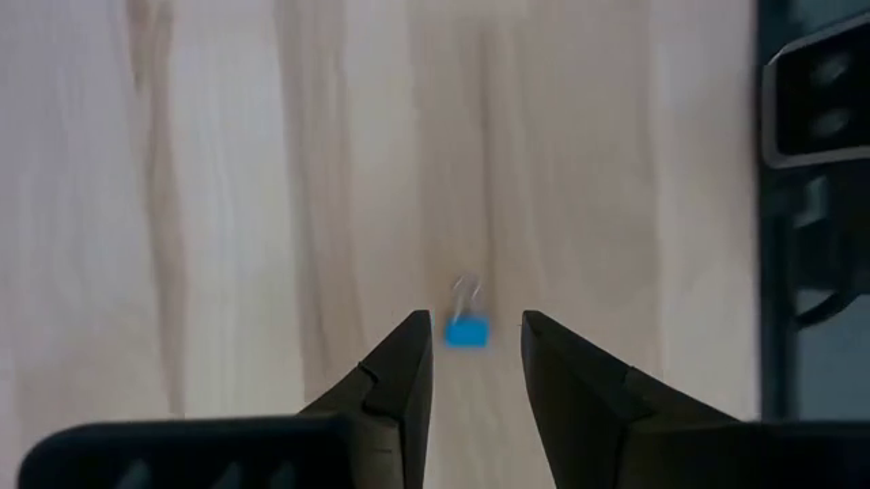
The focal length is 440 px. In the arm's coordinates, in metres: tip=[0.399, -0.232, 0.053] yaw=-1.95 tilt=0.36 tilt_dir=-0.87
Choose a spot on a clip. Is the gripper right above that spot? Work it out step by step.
Clip: at (466, 330)
Where the gripper would land: (444, 298)
Error right in the image ~ 0.008 m
Error up in the image ~ -0.013 m
Image right, in the arm's axes = (cos(yaw), sin(yaw)) = (cos(-1.95), sin(-1.95)) = (-0.370, -0.929)
Image up, in the arm's axes = (-sin(yaw), cos(yaw)) = (0.929, -0.370)
Move = error right * image right + error up * image up = 0.008 * (-0.370, -0.929) + (-0.013) * (0.929, -0.370) = (-0.015, -0.003) m
Target = tip + move = (0.399, -0.232) + (-0.015, -0.003) = (0.384, -0.235) m
Distance to move = sqrt((-0.015)**2 + (-0.003)**2) = 0.015 m
Lined up (within 0.02 m)? 0.015 < 0.02, so yes
